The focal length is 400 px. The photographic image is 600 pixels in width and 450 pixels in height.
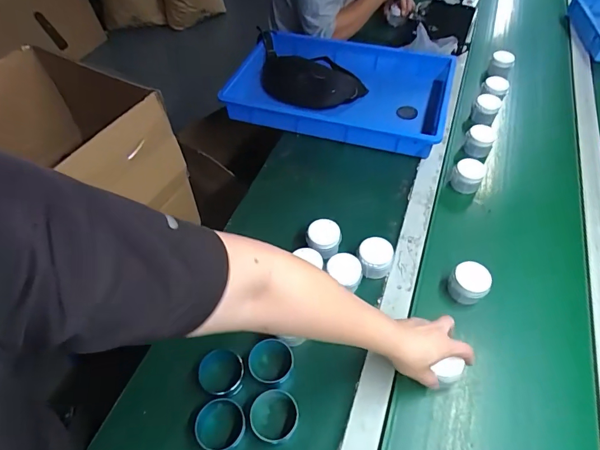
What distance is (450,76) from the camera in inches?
41.16

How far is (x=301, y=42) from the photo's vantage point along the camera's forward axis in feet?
3.924

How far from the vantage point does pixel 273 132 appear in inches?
49.85

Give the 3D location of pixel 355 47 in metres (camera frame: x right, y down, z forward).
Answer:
(0.160, -0.516, 1.162)

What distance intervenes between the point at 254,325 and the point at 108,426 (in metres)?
0.371

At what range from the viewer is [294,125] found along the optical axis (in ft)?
3.320

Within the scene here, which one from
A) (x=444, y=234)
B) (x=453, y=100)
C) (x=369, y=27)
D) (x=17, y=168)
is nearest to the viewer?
(x=17, y=168)

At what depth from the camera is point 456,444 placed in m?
0.586

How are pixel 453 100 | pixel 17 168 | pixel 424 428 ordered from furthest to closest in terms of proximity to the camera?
pixel 453 100
pixel 424 428
pixel 17 168

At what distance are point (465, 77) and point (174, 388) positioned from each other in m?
1.086

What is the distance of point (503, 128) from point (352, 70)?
1.464 feet

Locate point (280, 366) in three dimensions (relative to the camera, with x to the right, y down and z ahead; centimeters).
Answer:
(-3.3, 23.2, 65.7)

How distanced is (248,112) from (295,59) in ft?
0.751

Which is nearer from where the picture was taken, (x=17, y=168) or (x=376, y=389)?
(x=17, y=168)

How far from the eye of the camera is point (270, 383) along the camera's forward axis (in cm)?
60.7

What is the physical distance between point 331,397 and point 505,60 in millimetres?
1044

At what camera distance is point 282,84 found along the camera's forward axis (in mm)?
1176

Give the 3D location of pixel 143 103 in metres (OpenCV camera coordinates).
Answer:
(-0.321, -0.250, 0.822)

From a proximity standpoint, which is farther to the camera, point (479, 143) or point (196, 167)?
point (196, 167)

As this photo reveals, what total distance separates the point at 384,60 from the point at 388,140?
1.110ft

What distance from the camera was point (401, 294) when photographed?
733 mm

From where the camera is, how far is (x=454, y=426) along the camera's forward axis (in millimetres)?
602

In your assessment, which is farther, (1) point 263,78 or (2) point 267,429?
(1) point 263,78
